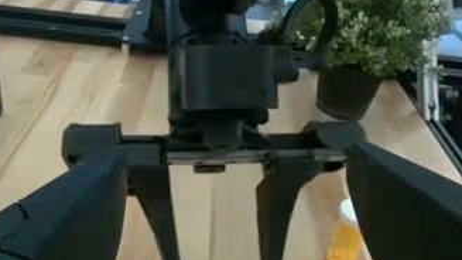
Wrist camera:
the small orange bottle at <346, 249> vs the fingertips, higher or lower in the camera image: lower
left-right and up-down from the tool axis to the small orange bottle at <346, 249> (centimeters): 11 right / 19 down
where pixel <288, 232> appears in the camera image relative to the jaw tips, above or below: below
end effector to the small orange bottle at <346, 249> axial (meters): 0.20
